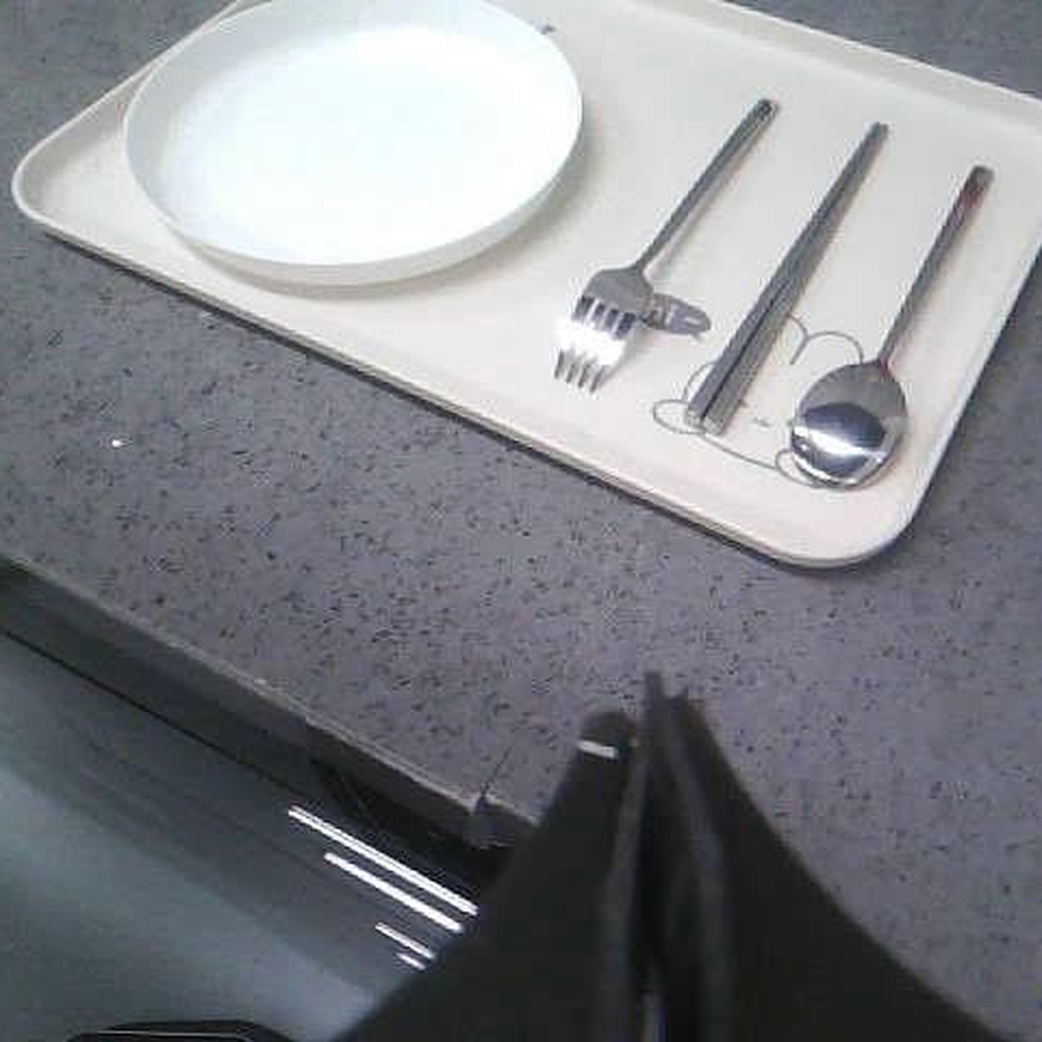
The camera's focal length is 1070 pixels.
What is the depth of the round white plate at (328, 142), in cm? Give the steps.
Physical size: about 18.0 cm
Edge pixels: (124, 142), (574, 142)
Size in the image = 574 - 124 = 450 px
Distance from the camera = focal length * physical size / size in the image = 1070 * 18.0 / 450 = 42.8 cm
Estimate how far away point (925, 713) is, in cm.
31.7
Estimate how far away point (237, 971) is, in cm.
97.4
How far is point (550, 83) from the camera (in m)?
0.461
